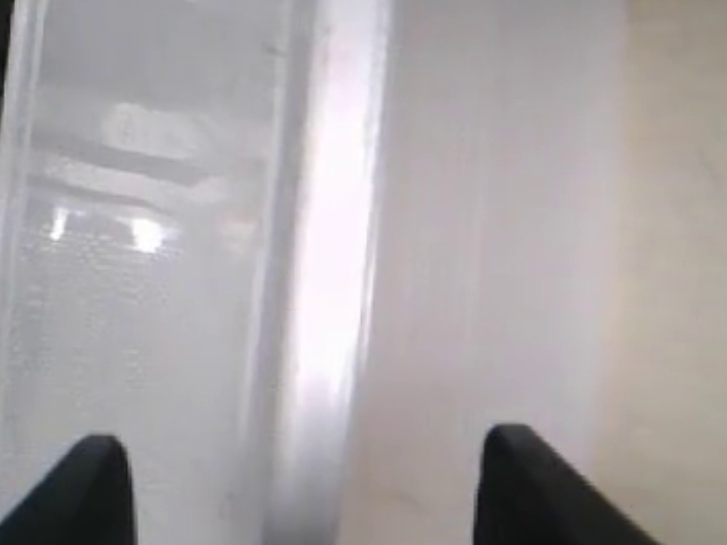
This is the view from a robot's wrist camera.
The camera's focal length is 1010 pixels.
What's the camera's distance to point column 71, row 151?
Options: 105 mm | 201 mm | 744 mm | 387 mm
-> 201 mm
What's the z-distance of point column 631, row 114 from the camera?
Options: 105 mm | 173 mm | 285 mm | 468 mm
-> 173 mm
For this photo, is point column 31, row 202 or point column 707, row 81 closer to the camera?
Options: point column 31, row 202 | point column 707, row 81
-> point column 707, row 81
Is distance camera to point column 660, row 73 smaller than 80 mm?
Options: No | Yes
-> No
